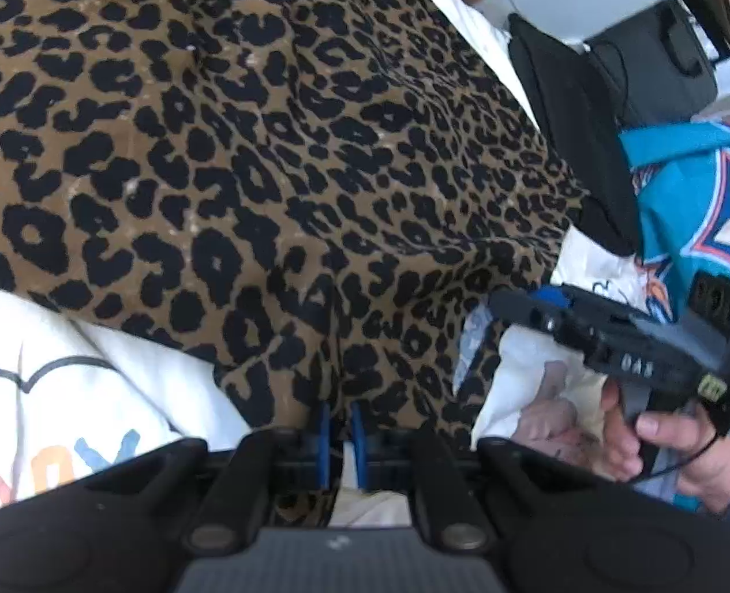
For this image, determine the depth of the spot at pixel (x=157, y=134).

about 15.6 centimetres

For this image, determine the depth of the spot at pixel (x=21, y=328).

about 13.8 centimetres

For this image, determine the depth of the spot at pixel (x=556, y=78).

about 41.0 centimetres

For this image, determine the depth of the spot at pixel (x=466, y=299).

about 27.3 centimetres

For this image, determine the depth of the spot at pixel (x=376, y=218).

about 23.8 centimetres

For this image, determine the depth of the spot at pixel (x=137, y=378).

about 16.3 centimetres

